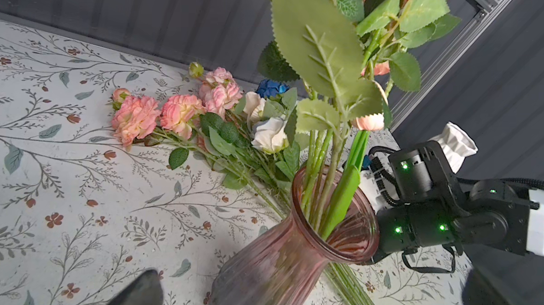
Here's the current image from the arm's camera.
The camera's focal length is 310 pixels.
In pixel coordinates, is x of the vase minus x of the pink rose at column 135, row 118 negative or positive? Positive
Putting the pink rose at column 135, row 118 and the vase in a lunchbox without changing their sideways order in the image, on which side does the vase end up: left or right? Right
